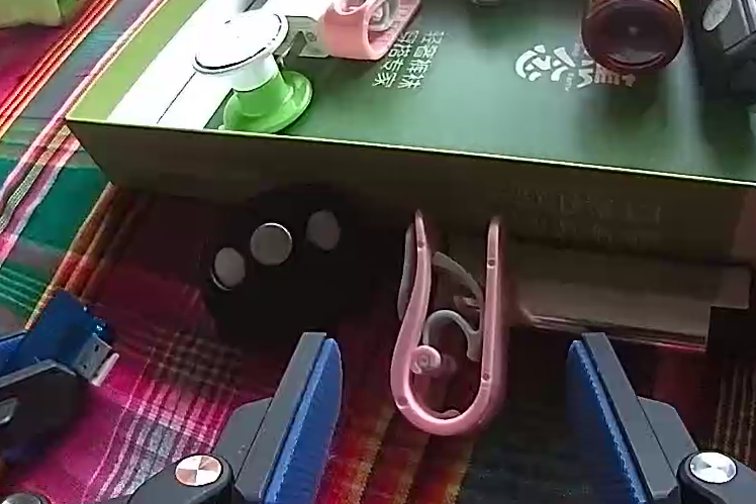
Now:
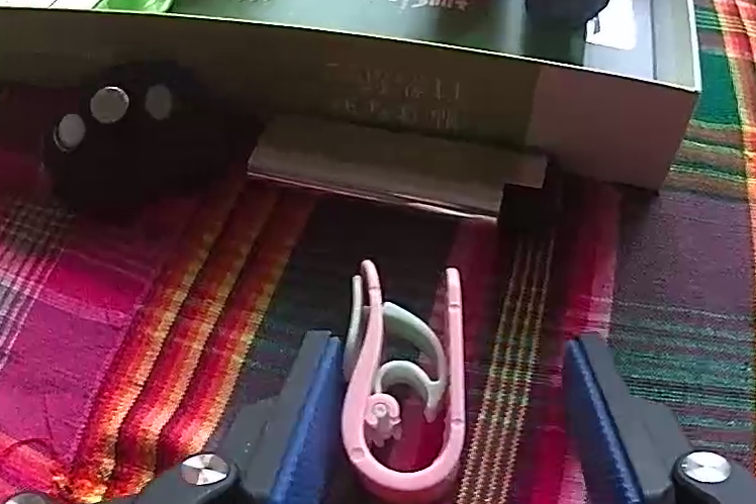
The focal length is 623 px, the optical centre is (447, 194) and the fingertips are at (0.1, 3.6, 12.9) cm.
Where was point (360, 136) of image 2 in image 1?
[546, 256]
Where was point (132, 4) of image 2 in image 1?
[270, 105]
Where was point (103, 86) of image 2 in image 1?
[261, 221]
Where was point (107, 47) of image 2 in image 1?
[254, 170]
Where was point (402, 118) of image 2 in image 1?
[593, 238]
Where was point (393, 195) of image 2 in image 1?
[593, 327]
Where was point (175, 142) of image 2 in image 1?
[343, 266]
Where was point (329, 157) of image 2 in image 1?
[516, 279]
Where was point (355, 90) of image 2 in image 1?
[541, 212]
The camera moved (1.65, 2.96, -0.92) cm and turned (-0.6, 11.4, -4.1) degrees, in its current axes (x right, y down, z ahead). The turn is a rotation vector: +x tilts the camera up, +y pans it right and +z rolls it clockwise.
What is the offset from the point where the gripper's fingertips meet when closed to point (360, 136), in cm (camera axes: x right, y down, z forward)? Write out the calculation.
Match in image 1: (546, 256)
Lens distortion: small
Without the rotation = (546, 256) rotated by (0.6, -11.4, 4.1) degrees = (417, 251)
Shift in y = 251 - 136 = 115 px
Pixels from centre = 251 - 194 = 57 px
Depth = (focal length * move down - pixels from centre * move ahead) / shift = (623 * 2.96 - 57 * (-0.92)) / 115 = (1844.08 - (-52.44)) / 115 = 1896.52 / 115 = 16.5 cm
Right of the camera = (x - centre x) * depth / focal length = (360 - 447) * 16.5 / 623 = -2.3 cm
Down from the camera = (y - centre y) * depth / focal length = (136 - 194) * 16.5 / 623 = -1.5 cm
Offset = (right, down, depth) - fingertips = (-2.3, -1.5, 16.5) - (0.1, 3.6, 12.9) = (-2.4, -5.1, 3.6) cm
Between the fingers? no
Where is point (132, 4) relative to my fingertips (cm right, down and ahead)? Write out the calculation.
Match in image 1: (270, 105)
Lens distortion: too large to triangulate
Estimated depth: about 19.6 cm
Right of the camera: about -11.3 cm
Down from the camera: about -6.8 cm
Offset = (right, down, depth) - fingertips = (-11.3, -6.8, 19.6) - (0.1, 3.6, 12.9) = (-11.4, -10.4, 6.7) cm
Between the fingers? no
